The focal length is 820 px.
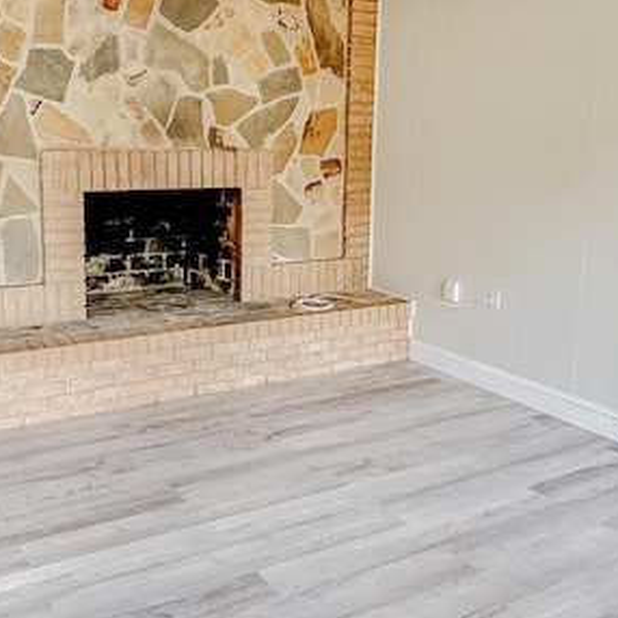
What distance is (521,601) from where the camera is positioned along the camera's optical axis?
7.95 ft

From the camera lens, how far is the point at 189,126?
4.26 meters

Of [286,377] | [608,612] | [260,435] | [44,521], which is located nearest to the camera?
[608,612]

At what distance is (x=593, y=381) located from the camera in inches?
146

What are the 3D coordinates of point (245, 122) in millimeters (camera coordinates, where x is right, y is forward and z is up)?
(-349, 4449, 1025)

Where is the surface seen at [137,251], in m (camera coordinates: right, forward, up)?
(-1.03, 4.92, 0.35)

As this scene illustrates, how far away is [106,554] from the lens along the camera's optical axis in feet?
8.60

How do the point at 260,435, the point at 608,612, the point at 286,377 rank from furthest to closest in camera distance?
1. the point at 286,377
2. the point at 260,435
3. the point at 608,612

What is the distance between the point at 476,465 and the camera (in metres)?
3.33

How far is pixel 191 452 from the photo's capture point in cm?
341

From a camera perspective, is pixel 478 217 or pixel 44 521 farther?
pixel 478 217

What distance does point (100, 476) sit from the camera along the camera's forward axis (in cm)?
317

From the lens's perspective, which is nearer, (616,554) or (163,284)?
(616,554)

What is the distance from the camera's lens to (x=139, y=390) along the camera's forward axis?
12.8ft

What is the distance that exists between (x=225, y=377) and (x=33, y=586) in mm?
1816

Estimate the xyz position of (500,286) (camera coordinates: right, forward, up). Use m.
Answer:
(0.96, 4.12, 0.12)

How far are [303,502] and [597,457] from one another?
1.30 metres

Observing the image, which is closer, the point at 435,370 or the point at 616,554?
the point at 616,554

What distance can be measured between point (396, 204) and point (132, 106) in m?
1.61

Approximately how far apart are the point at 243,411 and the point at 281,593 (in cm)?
151

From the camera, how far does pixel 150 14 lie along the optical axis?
4.04 meters

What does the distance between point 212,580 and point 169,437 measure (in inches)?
44.9

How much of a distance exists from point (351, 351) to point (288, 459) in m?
1.31
